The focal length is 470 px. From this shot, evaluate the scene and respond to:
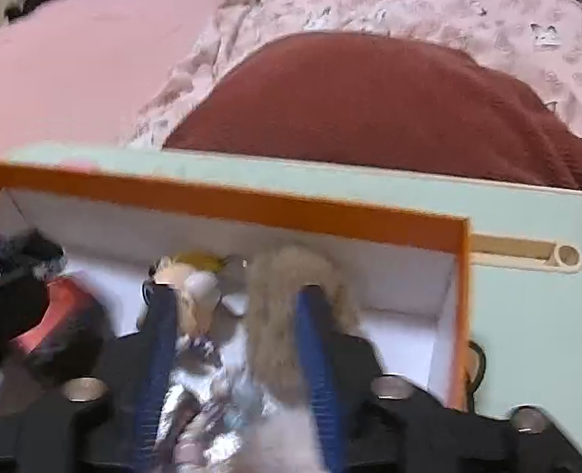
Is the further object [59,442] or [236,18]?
[236,18]

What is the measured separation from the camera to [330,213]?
17.9cm

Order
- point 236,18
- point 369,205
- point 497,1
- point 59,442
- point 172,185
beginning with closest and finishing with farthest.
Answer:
1. point 59,442
2. point 369,205
3. point 172,185
4. point 497,1
5. point 236,18

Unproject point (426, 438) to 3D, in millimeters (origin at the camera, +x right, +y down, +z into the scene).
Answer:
(23, 33, 70)

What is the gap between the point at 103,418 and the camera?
7.3cm

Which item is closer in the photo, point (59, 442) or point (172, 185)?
point (59, 442)

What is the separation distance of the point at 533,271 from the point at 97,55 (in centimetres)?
87.1

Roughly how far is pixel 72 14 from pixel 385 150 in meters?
1.07

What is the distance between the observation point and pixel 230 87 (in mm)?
329

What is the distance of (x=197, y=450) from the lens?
0.17 m

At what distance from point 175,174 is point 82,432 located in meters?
0.24

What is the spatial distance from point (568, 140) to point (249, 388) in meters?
0.25

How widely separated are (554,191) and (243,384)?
20.8 centimetres

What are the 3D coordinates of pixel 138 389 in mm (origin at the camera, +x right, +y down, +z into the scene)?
(-27, 29, 80)

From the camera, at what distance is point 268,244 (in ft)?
0.66

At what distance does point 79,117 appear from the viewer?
2.177 ft

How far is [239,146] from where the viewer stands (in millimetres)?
301

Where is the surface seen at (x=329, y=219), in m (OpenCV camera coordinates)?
(0.015, -0.006, 0.180)

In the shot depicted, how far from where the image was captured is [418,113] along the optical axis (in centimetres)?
28.1

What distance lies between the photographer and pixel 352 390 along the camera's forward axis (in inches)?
3.37

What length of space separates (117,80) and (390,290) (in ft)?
2.27

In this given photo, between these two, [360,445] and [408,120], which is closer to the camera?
[360,445]

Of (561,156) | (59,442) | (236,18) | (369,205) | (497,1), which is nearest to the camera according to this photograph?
(59,442)
